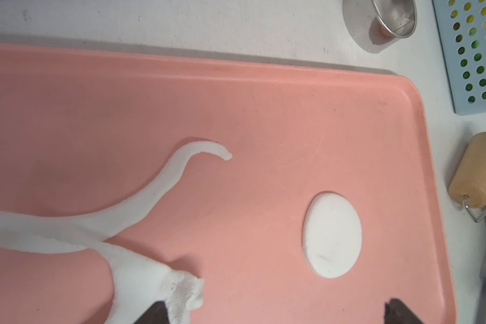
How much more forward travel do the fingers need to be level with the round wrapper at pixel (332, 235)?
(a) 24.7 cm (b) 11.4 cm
b
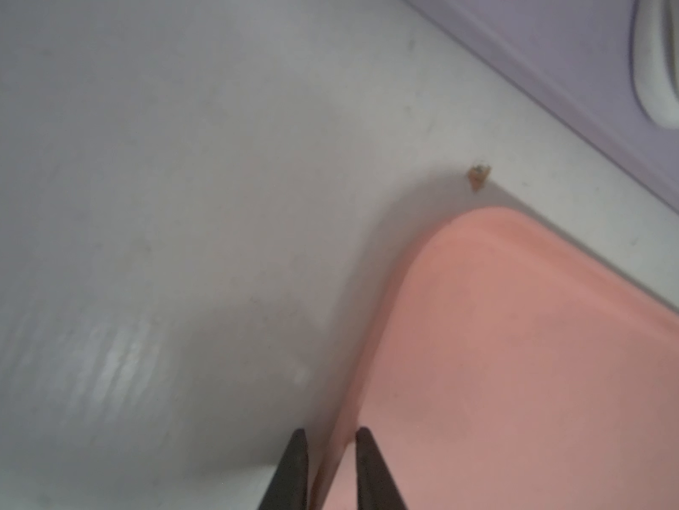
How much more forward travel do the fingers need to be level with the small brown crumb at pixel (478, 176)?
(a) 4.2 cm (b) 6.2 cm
a
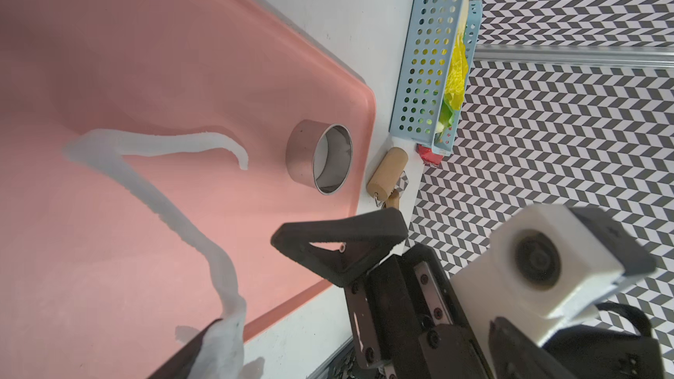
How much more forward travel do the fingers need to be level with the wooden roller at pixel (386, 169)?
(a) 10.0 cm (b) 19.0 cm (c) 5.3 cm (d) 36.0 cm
d
